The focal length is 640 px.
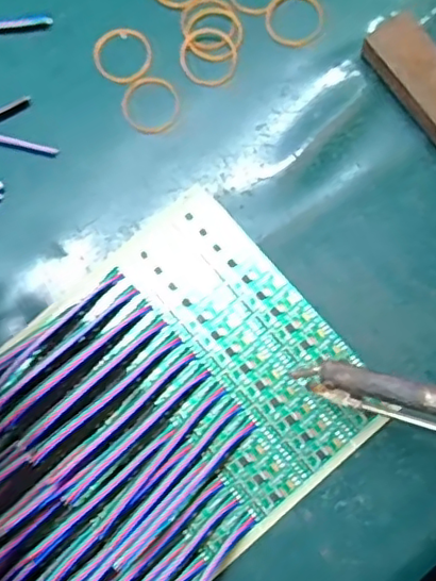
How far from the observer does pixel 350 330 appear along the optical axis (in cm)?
33.9

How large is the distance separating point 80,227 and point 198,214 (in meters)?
0.067

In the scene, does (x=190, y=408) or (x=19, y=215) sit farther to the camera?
(x=19, y=215)

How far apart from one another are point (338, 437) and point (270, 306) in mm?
78

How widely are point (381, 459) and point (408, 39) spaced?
0.763 ft

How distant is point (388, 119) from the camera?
36.9 cm

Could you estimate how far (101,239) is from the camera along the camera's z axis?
36.1 centimetres

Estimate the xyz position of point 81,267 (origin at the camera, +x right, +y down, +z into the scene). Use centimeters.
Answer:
(-7.5, -1.2, 35.8)

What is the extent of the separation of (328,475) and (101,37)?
0.282 m

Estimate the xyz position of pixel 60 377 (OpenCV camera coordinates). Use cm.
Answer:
(-8.3, 4.6, 33.9)

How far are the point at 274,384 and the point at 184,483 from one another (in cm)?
7.0

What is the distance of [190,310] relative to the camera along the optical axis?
0.346 meters

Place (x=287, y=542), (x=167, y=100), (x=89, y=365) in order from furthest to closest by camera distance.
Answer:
(x=167, y=100), (x=89, y=365), (x=287, y=542)

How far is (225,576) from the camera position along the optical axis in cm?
31.3

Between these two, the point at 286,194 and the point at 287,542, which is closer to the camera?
the point at 287,542

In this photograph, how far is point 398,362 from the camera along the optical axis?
33.3 cm

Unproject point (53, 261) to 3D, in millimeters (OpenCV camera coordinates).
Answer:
(-91, -15, 362)

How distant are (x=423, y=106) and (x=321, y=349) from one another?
5.72 inches

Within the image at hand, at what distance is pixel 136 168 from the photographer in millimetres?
371

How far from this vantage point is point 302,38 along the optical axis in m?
0.387

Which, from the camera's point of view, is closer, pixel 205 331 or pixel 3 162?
pixel 205 331

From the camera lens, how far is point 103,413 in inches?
13.22

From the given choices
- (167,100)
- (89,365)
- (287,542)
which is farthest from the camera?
(167,100)
